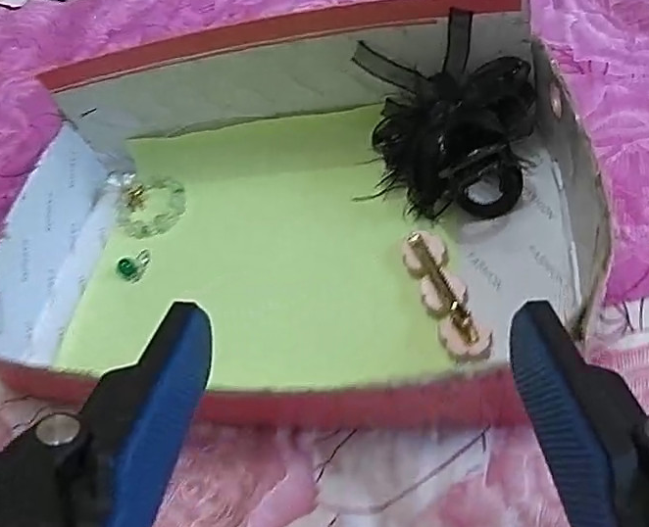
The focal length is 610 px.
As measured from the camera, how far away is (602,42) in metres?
0.303

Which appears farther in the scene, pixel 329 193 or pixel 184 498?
pixel 329 193

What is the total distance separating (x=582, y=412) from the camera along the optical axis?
82 mm

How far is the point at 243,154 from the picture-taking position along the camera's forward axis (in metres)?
0.326

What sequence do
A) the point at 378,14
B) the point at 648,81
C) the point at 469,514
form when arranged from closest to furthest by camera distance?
the point at 469,514, the point at 378,14, the point at 648,81

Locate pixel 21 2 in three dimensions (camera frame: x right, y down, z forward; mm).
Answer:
(-405, -323, 662)

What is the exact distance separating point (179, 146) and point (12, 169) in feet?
0.528

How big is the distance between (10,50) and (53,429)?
61.9 cm

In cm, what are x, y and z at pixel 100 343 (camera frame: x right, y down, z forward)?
(-11.1, 4.3, 28.6)

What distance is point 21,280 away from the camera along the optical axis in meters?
0.299

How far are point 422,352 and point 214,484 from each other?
3.88 inches

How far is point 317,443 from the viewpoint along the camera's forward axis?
228 mm

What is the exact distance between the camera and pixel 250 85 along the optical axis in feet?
0.980

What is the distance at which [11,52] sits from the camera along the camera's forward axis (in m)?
0.558

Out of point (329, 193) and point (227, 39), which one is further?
point (329, 193)

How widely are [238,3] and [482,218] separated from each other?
309 millimetres

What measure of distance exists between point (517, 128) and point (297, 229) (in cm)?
11.5

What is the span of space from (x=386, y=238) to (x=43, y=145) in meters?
0.285

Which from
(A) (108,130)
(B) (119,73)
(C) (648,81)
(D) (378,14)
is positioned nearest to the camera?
(D) (378,14)

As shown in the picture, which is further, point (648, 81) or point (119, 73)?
point (119, 73)

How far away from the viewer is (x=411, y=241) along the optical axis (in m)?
0.257

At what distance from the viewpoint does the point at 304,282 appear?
10.74 inches

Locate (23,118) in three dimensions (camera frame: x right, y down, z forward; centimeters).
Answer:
(-23.7, -10.5, 41.8)
